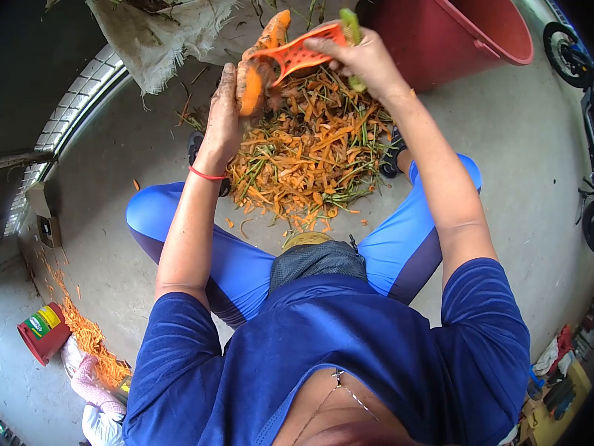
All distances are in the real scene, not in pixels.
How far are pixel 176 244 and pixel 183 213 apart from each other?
44 mm

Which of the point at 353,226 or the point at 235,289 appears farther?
the point at 353,226

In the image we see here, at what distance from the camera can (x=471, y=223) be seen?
249 mm

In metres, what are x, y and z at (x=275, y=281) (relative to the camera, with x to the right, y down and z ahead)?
(-0.042, 0.117, 0.446)

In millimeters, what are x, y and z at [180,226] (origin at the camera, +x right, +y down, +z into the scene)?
(-160, 4, 285)

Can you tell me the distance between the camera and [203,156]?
274 millimetres

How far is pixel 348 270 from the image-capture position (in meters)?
0.425

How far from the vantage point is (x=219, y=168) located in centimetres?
29.4

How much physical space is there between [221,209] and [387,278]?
2.116 ft

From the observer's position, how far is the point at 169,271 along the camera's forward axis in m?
0.280

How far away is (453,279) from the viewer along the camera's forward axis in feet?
0.725

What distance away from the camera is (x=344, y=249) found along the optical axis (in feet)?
1.387

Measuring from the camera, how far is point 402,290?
408mm

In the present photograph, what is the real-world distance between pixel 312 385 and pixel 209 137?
0.305 metres

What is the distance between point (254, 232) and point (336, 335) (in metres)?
0.679

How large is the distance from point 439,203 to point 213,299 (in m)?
0.424

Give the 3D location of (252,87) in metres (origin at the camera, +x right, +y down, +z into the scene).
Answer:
(-0.055, -0.176, 0.254)

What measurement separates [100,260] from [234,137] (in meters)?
1.217

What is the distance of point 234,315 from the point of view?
0.412 m
